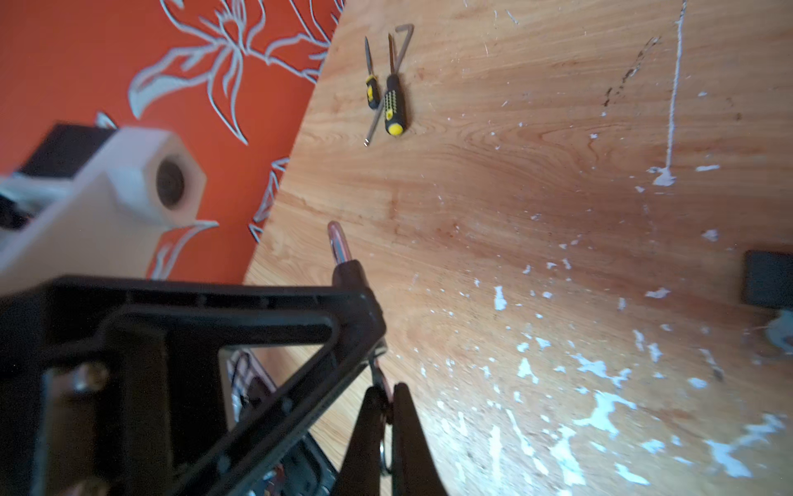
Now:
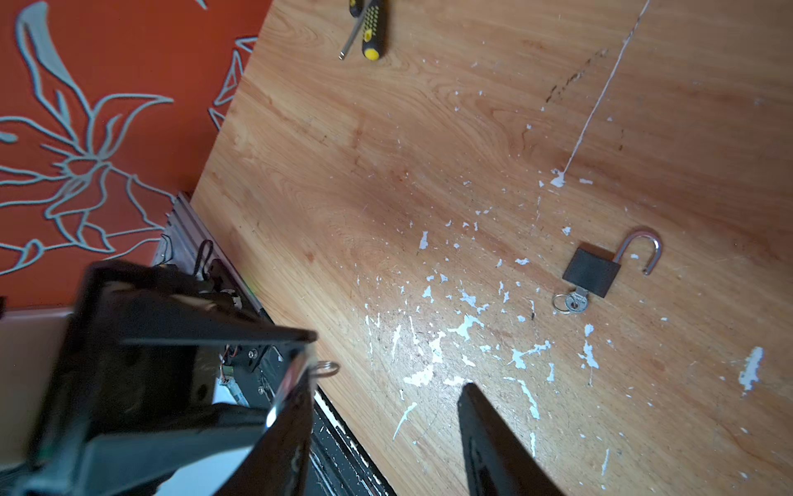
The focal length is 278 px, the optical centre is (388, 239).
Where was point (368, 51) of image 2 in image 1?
[392, 127]
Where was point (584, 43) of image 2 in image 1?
[626, 41]
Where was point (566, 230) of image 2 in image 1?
[710, 233]
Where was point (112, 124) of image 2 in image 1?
[164, 257]
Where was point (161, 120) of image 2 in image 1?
[206, 243]
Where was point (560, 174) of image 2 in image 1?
[663, 170]
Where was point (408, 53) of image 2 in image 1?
[431, 118]
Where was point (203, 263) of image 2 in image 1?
[240, 382]
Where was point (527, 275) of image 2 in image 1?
[676, 312]
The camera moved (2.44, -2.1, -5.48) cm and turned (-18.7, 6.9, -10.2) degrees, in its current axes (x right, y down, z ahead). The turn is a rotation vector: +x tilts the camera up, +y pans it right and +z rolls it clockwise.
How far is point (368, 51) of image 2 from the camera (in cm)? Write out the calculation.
Same point in image 1: (392, 127)
Lens distortion: small, but non-square pixels can throw off triangulation
Depth ≈ 35.4 cm
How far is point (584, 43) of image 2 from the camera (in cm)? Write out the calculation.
Same point in image 1: (626, 41)
Lens distortion: small, but non-square pixels can throw off triangulation
Depth ≈ 25.6 cm
